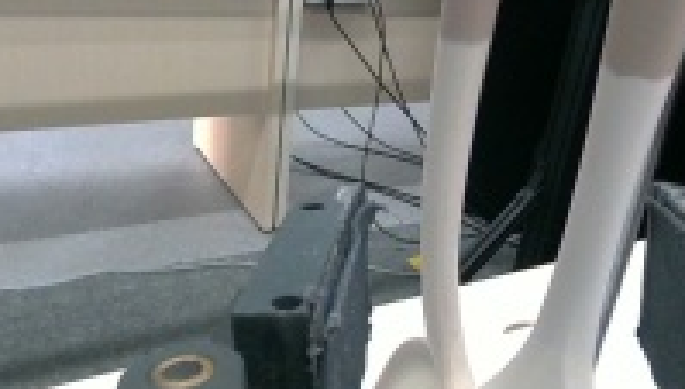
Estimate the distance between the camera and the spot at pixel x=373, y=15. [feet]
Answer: 5.7
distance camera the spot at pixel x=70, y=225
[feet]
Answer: 6.3
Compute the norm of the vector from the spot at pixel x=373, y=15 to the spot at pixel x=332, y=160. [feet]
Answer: 2.1
